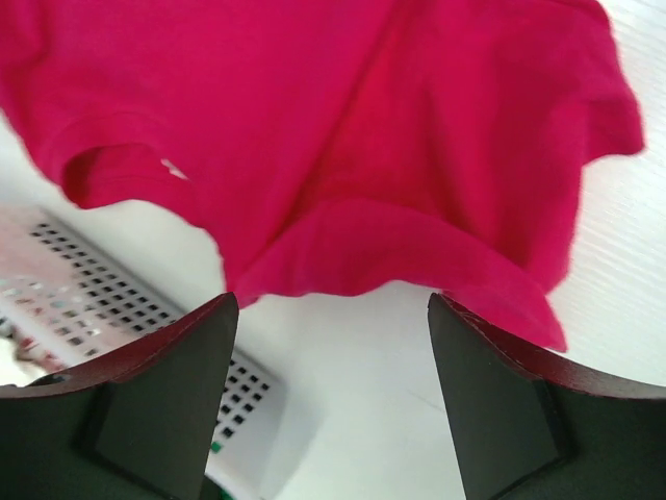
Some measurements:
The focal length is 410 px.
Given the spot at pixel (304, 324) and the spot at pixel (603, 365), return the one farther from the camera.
The spot at pixel (304, 324).
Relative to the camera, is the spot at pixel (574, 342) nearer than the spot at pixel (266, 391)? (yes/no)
Yes.
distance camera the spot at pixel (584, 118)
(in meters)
Around 0.175 meters.
